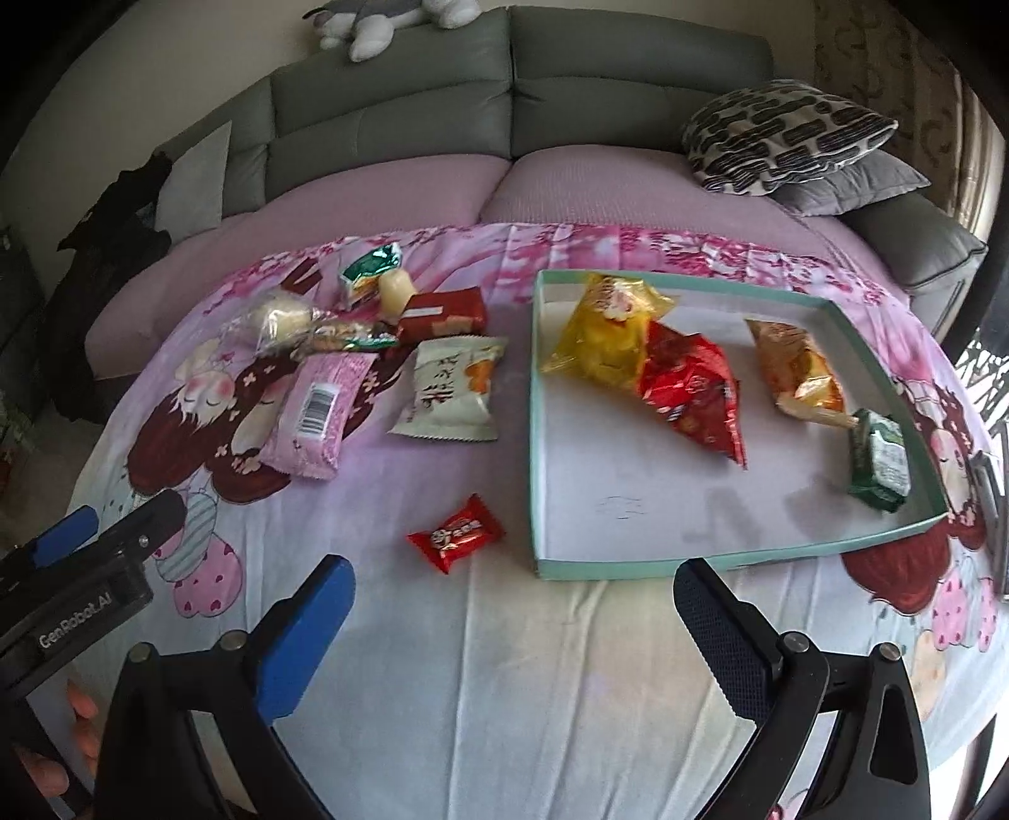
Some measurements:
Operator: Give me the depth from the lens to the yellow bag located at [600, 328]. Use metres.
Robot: Around 0.217 metres.
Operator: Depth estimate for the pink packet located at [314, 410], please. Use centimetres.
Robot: Around 22.1 centimetres.
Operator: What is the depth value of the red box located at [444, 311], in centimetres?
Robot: Around 27.8 centimetres.
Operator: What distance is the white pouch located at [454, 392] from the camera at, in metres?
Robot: Around 0.233 metres.
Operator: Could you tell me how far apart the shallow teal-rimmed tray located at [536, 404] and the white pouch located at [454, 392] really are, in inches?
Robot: Around 2.1 inches.
